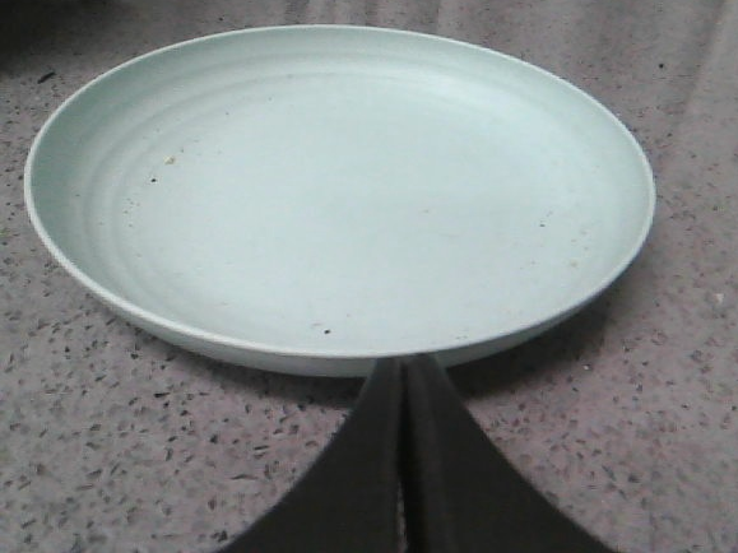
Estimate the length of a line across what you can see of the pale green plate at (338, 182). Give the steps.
Physical size ≈ 18.5 cm
Edges: (24, 200), (655, 200)
Size in the image = 655 − 24 = 631 px
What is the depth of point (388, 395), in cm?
9.6
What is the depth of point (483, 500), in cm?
7.0
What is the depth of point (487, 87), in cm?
28.3
